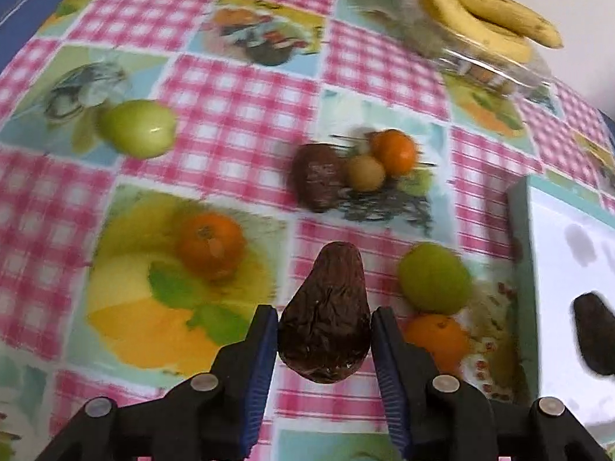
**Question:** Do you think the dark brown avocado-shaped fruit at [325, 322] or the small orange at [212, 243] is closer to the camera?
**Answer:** dark brown avocado-shaped fruit

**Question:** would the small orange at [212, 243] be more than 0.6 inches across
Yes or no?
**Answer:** Yes.

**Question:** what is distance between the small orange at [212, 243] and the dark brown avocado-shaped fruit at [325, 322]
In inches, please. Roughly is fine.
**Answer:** 3

